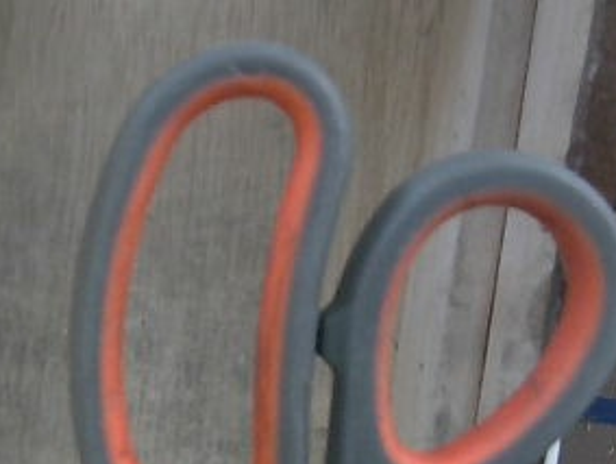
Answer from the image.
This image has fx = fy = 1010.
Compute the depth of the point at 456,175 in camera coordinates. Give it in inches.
5.5 inches.
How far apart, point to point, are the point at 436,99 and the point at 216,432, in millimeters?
96 millimeters.
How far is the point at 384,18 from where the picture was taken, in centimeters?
24.9 centimeters.
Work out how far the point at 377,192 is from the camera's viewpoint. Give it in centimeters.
25.0 centimeters.
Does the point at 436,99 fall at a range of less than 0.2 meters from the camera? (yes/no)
No.
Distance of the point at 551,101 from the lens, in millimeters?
201 millimeters.
